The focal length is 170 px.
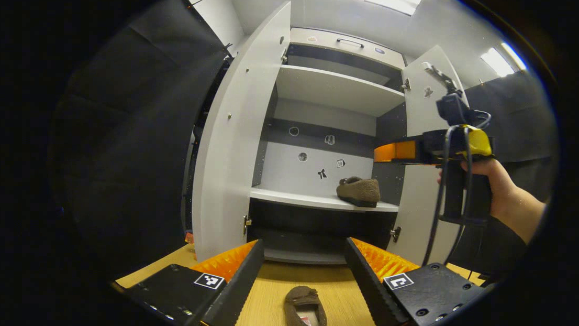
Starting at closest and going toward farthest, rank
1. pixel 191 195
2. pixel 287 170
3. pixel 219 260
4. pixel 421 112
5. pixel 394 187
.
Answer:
pixel 219 260, pixel 421 112, pixel 394 187, pixel 287 170, pixel 191 195

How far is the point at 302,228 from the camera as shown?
2.178 ft

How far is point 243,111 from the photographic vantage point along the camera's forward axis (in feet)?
0.89

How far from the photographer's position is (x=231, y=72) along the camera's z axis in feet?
0.63

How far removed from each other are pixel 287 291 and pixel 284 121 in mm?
712

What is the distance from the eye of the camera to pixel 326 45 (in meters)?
0.46

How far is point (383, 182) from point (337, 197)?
0.648ft

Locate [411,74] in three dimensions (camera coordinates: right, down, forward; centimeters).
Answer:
(40.7, -35.6, 38.5)

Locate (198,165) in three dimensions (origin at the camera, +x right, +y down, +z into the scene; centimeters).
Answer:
(-11.2, 0.2, 18.3)

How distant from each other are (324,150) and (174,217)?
0.94 m

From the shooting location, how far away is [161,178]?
681mm

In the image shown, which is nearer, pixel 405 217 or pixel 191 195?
pixel 405 217

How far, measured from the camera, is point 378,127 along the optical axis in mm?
655

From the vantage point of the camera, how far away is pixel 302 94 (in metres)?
0.62

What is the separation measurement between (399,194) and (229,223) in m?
0.49

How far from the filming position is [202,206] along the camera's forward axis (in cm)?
18.2

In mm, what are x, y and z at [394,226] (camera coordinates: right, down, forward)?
(323, 225, 411)

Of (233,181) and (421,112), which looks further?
(421,112)

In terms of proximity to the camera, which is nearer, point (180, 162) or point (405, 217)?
point (405, 217)

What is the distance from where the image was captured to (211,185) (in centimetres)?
20.6

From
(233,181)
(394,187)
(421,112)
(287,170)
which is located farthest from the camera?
(287,170)

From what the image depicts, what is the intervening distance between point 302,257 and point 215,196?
360mm

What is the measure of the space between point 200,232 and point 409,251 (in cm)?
48.1
